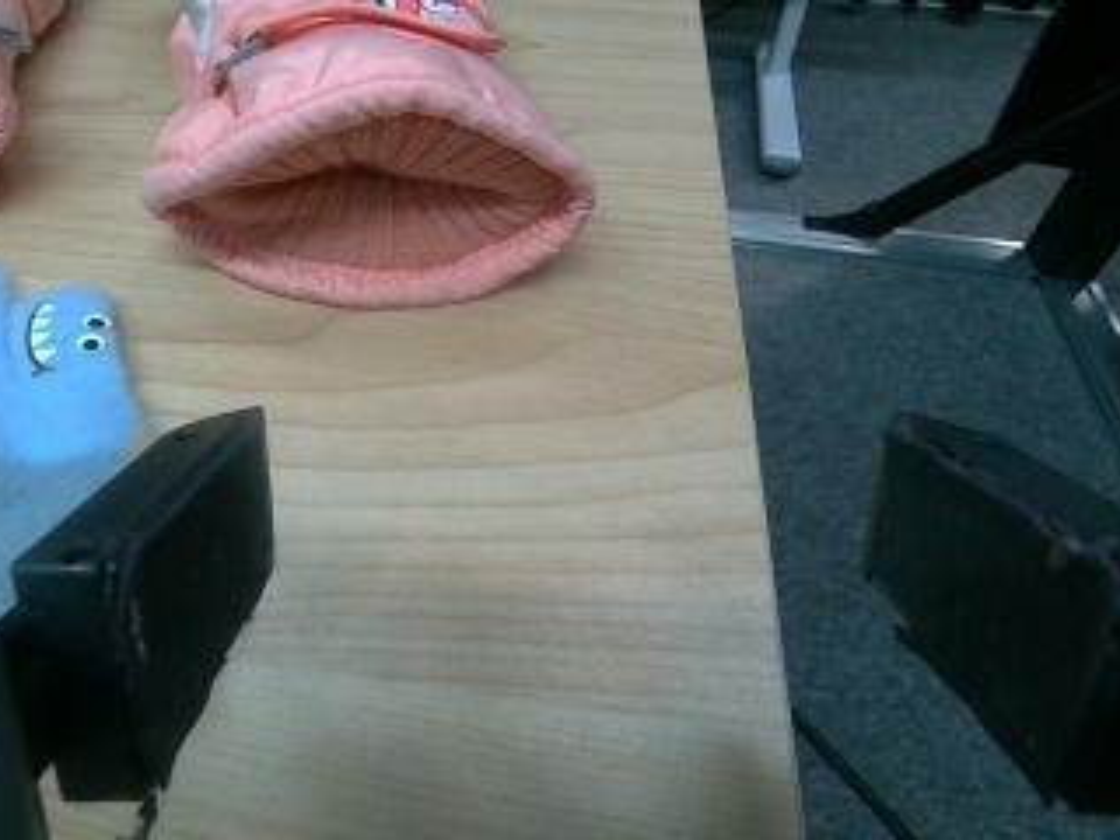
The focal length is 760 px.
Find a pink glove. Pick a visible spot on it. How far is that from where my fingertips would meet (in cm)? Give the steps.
Where the fingertips would meet: pixel (551, 477), depth ≈ 11.2 cm
Pink glove: pixel (365, 176), depth ≈ 17.2 cm
Ahead = object depth − fingertip depth = 17.2 − 11.2 = 6.0 cm
Right of the fingertips ≈ -3.7 cm
Down from the fingertips ≈ -6.4 cm
Distance = √(ahead² + right² + down²) = √(6.0² + (-3.7)² + (-6.4)²) = 9.5 cm
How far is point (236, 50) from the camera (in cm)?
17.2
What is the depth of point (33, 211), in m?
0.203
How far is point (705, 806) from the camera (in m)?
0.108
